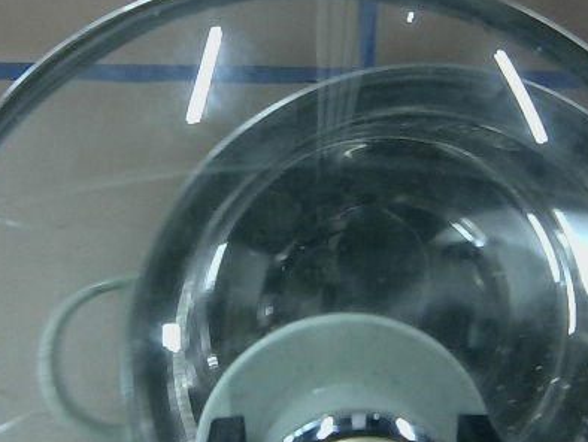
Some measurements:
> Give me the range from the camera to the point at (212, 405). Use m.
Approx. 0.163 meters.
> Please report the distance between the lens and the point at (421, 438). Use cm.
Approx. 14.1 centimeters.
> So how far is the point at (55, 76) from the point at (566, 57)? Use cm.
Approx. 14.2 centimeters.
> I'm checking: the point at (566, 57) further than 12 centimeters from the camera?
Yes.
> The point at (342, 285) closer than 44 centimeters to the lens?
Yes.
